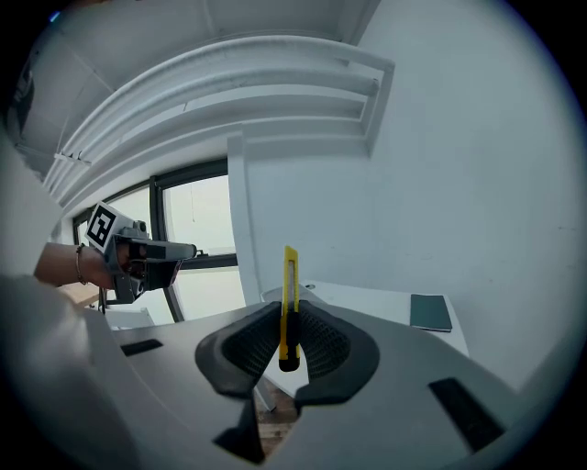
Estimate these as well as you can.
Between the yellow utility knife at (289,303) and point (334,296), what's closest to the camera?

yellow utility knife at (289,303)

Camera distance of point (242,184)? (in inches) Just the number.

32.6

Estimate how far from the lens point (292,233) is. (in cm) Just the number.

90.7

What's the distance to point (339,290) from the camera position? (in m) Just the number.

0.695

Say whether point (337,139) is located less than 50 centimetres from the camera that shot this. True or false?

false

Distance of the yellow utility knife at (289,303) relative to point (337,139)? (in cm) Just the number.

115.4

